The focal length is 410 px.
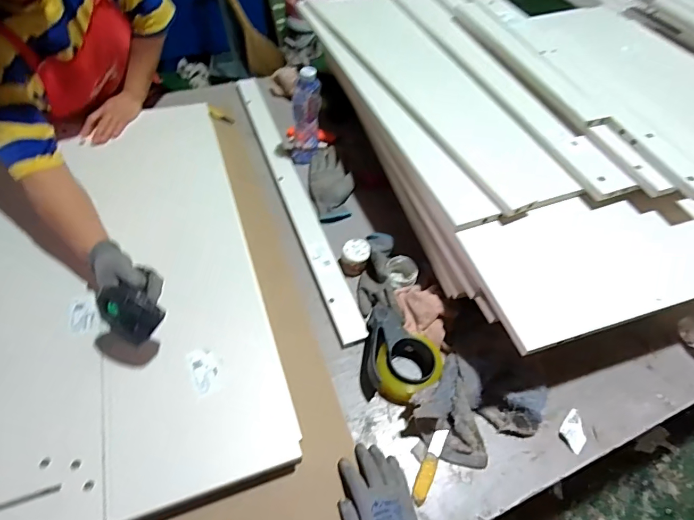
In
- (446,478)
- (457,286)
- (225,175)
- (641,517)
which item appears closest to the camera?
(446,478)

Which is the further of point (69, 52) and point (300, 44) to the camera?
point (300, 44)

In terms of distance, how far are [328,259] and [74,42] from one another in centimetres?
61.8

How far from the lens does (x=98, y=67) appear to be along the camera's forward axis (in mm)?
832

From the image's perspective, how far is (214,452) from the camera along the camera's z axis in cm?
58.8

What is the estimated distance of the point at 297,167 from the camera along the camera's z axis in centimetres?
98.8

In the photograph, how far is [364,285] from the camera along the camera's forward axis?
0.80m

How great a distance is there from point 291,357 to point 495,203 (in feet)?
1.43

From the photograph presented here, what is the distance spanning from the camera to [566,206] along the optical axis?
2.486 ft

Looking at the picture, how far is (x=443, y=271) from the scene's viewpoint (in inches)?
29.74

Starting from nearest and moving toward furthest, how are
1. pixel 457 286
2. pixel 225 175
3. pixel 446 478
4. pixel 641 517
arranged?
pixel 446 478
pixel 457 286
pixel 225 175
pixel 641 517

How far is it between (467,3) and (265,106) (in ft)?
1.90

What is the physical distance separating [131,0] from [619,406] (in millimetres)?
1197

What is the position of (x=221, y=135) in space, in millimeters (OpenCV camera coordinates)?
(-301, -297, 989)

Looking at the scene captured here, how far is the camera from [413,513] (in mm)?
573

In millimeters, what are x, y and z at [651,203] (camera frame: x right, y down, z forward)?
(552, -103, 752)

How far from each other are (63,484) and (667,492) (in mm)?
1627

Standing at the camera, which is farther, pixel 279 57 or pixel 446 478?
pixel 279 57

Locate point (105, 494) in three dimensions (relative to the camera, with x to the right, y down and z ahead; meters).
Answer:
(-0.311, 0.303, 0.533)

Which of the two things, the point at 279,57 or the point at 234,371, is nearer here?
the point at 234,371

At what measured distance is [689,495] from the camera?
51.06 inches

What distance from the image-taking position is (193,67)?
7.351ft

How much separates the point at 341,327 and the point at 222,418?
0.25 m
